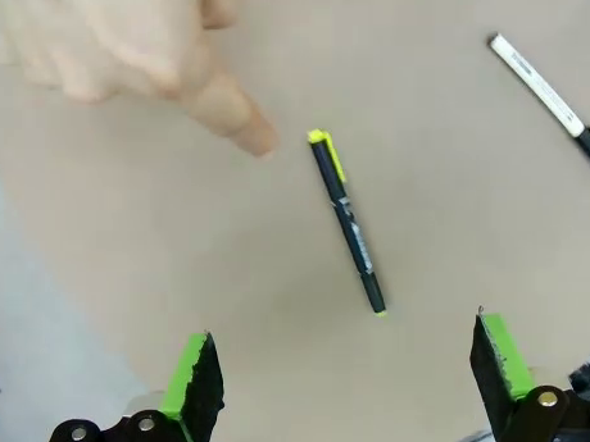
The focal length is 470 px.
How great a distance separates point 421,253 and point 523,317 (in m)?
0.10

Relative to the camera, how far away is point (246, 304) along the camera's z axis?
0.33 metres

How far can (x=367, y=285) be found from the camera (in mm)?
313

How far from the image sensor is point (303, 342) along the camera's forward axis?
33.8 cm

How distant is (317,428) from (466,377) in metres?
0.13

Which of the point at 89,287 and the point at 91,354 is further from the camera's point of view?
the point at 91,354

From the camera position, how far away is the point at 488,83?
0.28m

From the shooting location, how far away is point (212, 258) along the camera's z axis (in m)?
0.33

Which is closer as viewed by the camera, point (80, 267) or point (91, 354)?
point (80, 267)

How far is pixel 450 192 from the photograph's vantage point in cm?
29.9

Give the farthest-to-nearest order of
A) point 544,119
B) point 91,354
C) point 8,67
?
point 91,354, point 8,67, point 544,119

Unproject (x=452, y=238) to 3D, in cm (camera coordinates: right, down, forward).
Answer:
(10.8, 1.3, 30.7)

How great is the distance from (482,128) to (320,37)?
0.12 meters

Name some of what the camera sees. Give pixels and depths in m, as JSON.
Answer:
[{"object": "pen", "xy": [345, 221], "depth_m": 0.301}]

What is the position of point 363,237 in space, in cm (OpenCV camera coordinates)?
(4.6, 1.1, 31.3)

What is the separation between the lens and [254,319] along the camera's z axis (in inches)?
13.25

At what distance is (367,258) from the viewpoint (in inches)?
12.11

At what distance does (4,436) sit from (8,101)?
2031 mm
